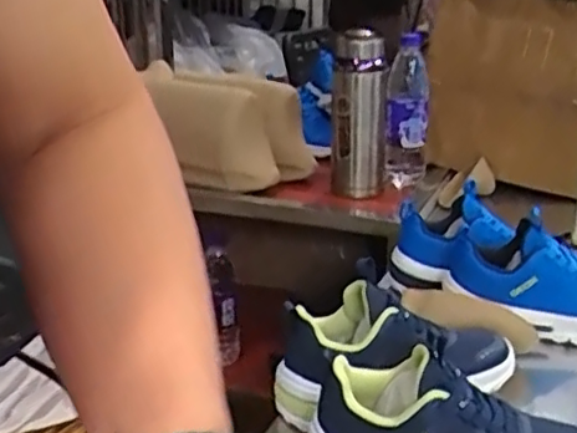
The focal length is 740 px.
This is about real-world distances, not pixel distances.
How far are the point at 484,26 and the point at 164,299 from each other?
42.39 inches

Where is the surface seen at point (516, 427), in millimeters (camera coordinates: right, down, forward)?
(159, 147, 514)

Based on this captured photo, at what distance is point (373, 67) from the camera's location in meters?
1.029

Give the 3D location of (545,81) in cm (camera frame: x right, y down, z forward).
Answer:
(37.7, -19.8, 108.4)

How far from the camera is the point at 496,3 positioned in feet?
3.604

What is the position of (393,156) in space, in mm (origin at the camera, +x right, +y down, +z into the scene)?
(159, -91, 1123)

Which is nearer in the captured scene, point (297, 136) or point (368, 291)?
point (368, 291)

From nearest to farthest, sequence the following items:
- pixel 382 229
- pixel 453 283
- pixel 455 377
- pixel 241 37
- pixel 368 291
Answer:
pixel 455 377
pixel 368 291
pixel 453 283
pixel 382 229
pixel 241 37

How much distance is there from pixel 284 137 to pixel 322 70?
0.233 metres

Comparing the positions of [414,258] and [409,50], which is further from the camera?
[409,50]

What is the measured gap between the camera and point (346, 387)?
0.518m

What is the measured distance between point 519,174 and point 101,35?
91.1 cm

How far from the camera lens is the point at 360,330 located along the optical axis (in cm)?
64.1

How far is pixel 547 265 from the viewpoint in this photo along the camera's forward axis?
2.441ft

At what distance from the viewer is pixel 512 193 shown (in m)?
1.129

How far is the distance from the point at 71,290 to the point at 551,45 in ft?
3.156

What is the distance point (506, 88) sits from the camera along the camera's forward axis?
3.875 ft

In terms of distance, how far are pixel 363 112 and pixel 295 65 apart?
1083 millimetres

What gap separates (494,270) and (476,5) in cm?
52.5

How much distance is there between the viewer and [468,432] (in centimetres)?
50.1

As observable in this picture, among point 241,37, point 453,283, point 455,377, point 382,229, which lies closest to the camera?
point 455,377

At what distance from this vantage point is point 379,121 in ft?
3.612
